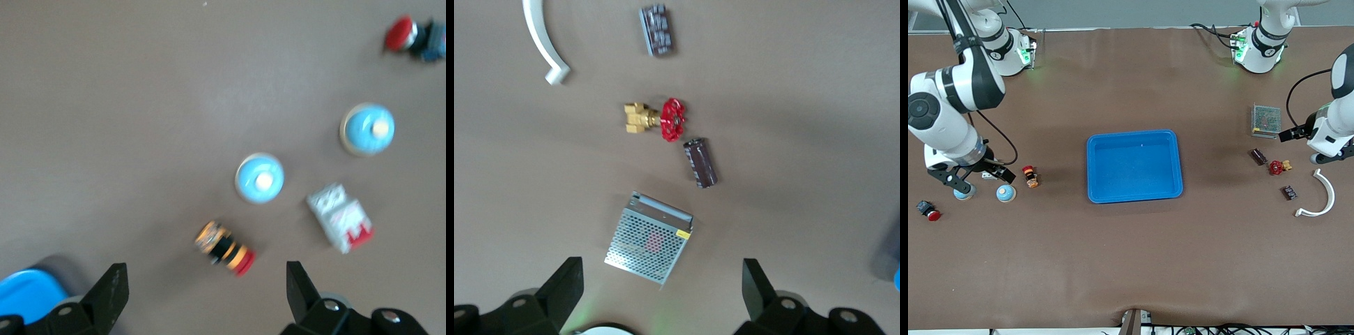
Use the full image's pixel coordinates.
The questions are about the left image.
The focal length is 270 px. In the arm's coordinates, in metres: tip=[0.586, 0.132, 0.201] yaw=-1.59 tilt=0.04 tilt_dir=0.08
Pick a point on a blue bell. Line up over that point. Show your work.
Blue bell: pixel (260, 178)
Where the gripper would land: (216, 200)
Gap right in the picture ≈ 0.056 m
Gap up in the picture ≈ 0.034 m
Picture right, in the arm's axes = (cos(yaw), sin(yaw)) = (cos(-1.59), sin(-1.59)) = (-0.019, -1.000)
Picture up, in the arm's axes = (-sin(yaw), cos(yaw)) = (1.000, -0.019)
Move = gap right × picture right + gap up × picture up = 0.056 × (-0.019, -1.000) + 0.034 × (1.000, -0.019) = (0.033, -0.057) m
Target = tip + move = (0.586, 0.132) + (0.033, -0.057) = (0.619, 0.075) m
Distance to move = √(0.033² + (-0.057)²) = 0.066 m
Lined up before moving (within 0.02 m)? 0.066 ≥ 0.02, so no
